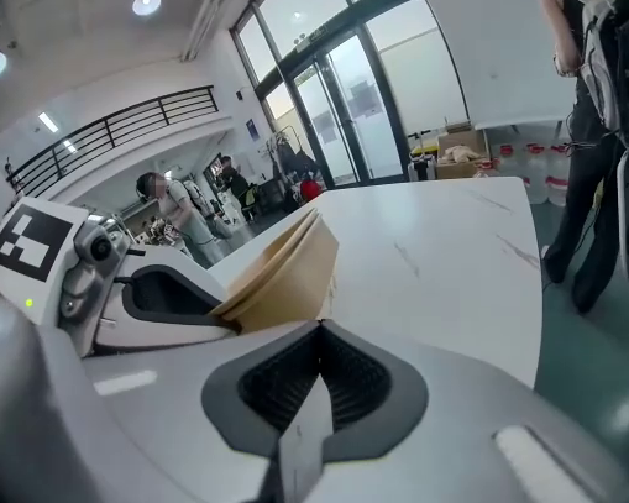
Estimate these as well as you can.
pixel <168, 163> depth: 4.3 m
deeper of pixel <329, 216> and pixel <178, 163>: pixel <178, 163>
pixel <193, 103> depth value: 3.3 m
